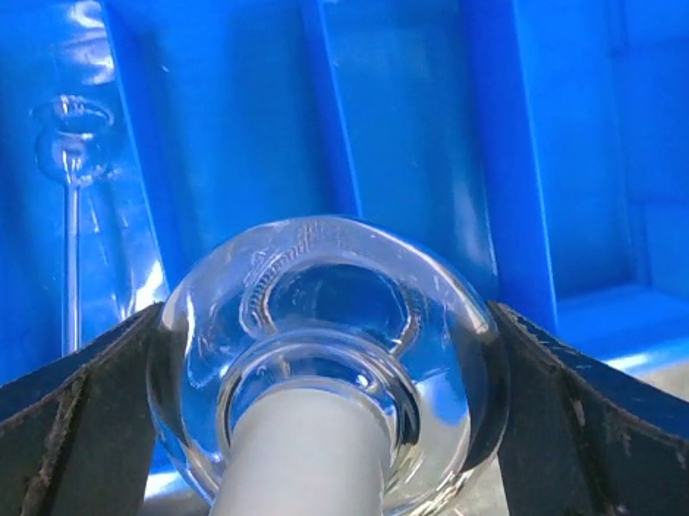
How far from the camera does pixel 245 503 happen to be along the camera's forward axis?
7.8cm

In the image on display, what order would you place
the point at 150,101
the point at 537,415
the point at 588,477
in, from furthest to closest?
the point at 150,101, the point at 537,415, the point at 588,477

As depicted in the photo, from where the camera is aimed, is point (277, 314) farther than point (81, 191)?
No

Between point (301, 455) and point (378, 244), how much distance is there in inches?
2.01

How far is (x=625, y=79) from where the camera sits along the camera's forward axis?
0.980 ft

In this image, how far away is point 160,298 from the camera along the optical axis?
290 millimetres

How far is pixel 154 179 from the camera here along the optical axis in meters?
0.25

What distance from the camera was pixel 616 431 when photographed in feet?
0.25

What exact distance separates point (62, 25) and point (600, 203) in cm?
28.2

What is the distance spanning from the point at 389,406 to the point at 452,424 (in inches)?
0.69

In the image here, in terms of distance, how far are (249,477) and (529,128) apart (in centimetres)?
20.6

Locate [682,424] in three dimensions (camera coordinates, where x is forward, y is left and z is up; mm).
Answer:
(73, -43, -21)

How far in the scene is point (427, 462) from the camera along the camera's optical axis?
0.386 ft

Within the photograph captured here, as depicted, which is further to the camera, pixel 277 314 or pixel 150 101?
pixel 150 101

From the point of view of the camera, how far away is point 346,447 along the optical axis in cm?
8.9

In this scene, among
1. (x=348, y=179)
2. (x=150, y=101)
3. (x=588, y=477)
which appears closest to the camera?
(x=588, y=477)

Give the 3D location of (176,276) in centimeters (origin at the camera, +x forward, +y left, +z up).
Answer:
(25.5, 7.5, -0.8)

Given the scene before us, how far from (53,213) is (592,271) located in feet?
0.94

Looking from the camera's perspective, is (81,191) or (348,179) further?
(81,191)

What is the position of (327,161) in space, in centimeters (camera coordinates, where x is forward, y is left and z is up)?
(29.1, 0.9, 4.9)

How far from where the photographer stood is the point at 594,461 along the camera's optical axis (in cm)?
8.4

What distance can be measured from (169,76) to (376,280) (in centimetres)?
20.1

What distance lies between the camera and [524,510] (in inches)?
4.53
